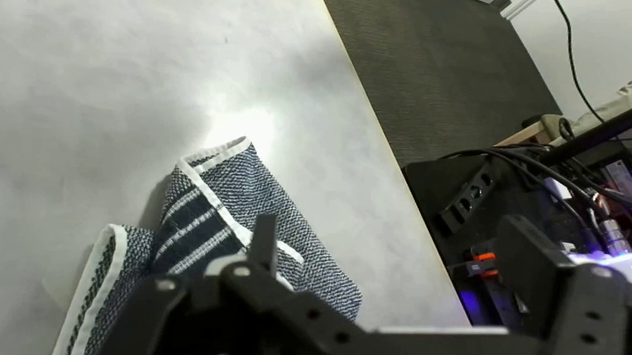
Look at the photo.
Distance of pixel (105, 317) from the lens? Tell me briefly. Close to 270 mm.
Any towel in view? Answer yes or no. Yes
